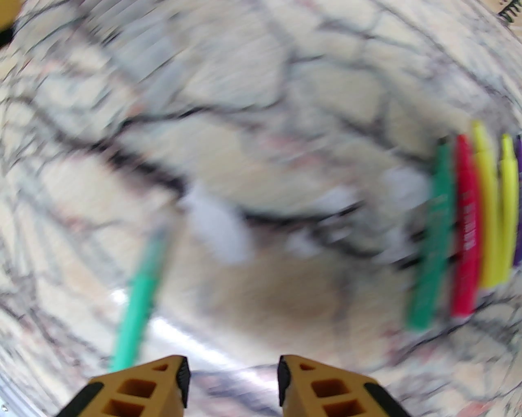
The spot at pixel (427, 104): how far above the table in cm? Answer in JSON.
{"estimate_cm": 0.0}

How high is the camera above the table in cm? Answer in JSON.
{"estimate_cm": 14.4}

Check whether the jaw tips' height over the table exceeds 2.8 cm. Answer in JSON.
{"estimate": true}

